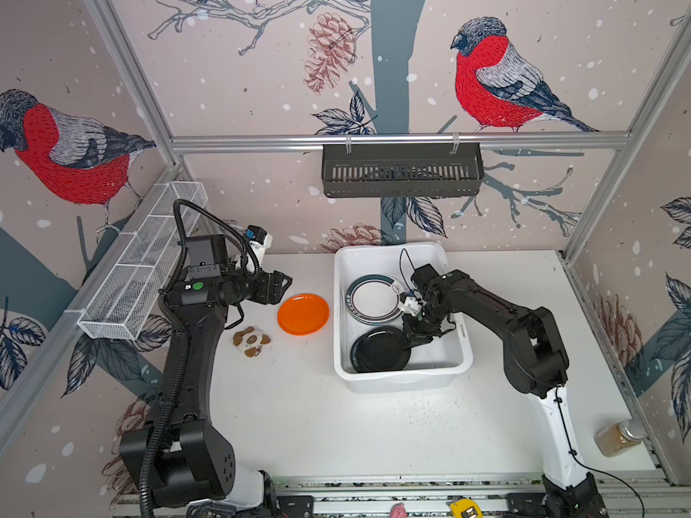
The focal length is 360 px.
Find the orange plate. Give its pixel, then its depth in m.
(305, 315), 1.057 m
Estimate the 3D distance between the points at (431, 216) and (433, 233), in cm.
7.0
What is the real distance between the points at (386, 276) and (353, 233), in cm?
20.0
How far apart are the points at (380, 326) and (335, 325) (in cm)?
16.5
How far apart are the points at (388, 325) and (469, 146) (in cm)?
52.0
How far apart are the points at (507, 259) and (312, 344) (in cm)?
72.0
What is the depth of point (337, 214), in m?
1.17
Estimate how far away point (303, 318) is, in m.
1.05
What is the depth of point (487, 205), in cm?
113.6
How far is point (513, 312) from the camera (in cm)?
63.4
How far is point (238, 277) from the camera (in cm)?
66.9
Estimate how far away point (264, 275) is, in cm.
70.6
